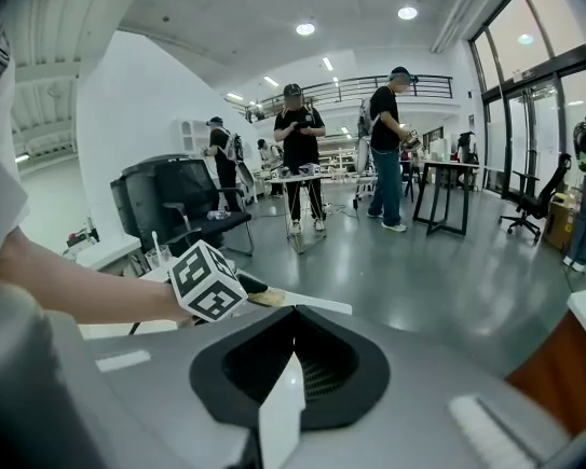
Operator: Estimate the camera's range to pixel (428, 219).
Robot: Approximately 6.0 ft
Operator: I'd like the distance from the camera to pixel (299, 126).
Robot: Approximately 4.5 ft
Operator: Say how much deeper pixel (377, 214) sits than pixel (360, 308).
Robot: Approximately 4.3 ft
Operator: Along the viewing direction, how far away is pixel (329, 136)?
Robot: Approximately 20.5 ft
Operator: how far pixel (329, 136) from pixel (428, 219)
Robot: Approximately 19.7 ft
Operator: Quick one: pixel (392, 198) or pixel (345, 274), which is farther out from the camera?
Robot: Pixel (392, 198)
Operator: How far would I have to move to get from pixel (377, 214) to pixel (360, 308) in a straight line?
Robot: Approximately 5.6 ft
